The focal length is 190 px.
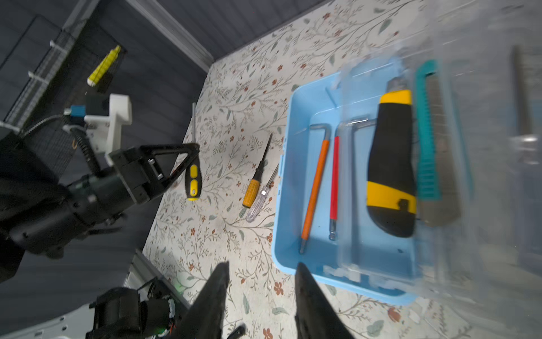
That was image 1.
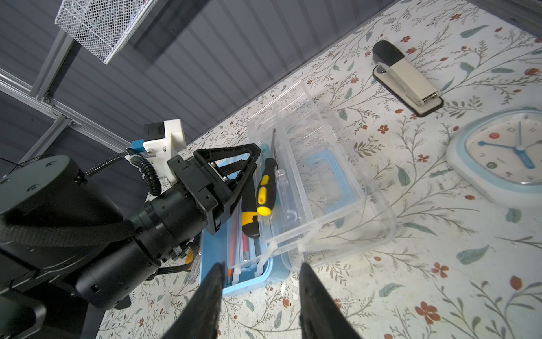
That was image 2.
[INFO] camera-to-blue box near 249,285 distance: 275 mm
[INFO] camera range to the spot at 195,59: 607 mm
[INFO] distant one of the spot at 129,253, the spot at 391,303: The spot at 391,303
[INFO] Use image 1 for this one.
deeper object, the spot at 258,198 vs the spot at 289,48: The spot at 289,48
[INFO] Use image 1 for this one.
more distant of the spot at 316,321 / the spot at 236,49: The spot at 236,49
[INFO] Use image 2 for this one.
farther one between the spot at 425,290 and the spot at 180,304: The spot at 180,304
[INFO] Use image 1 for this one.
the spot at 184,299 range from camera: 428 mm
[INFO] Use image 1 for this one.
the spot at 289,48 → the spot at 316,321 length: 551 mm
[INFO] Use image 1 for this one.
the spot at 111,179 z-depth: 227 mm
